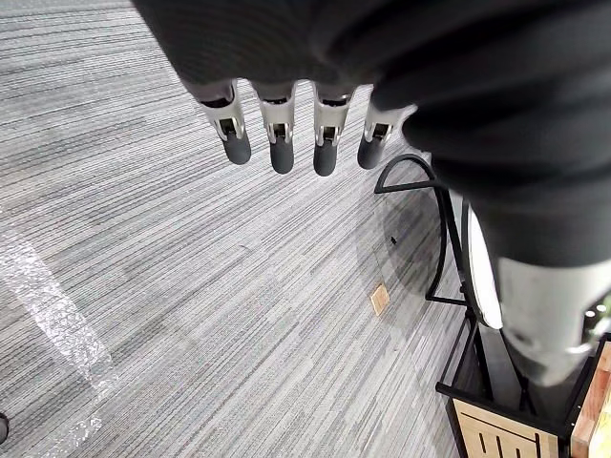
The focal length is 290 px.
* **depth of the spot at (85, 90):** 0.505 metres
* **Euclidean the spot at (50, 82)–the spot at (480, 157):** 0.667 metres
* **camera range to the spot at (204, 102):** 0.100 metres
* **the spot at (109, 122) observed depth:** 0.526 metres
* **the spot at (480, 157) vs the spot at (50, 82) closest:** the spot at (480, 157)
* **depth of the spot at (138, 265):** 0.547 metres
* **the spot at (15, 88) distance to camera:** 0.442 metres
